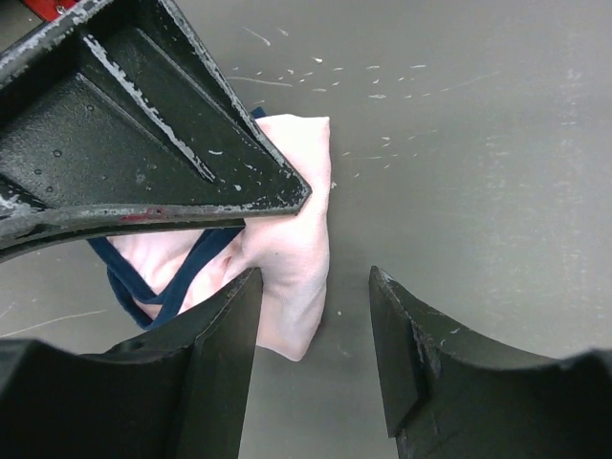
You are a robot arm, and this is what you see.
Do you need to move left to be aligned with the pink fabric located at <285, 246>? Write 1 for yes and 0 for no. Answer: 1
